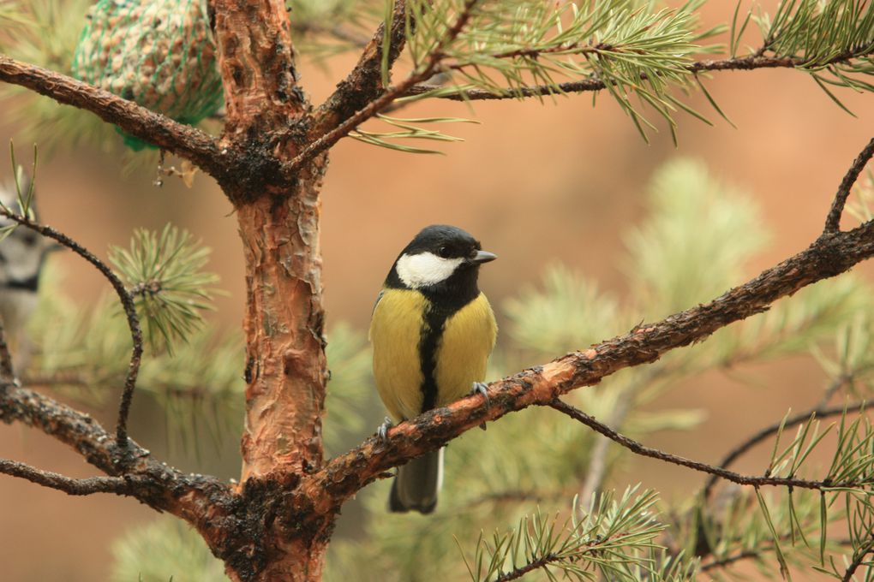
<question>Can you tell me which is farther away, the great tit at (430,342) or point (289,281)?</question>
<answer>The great tit at (430,342)</answer>
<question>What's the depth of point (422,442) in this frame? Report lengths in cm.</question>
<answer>48.7 centimeters</answer>
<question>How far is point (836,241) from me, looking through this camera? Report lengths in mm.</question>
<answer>451 millimeters</answer>
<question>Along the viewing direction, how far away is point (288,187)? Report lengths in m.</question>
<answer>0.500 meters</answer>
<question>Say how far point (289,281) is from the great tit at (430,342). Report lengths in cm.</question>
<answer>13.9 centimeters</answer>
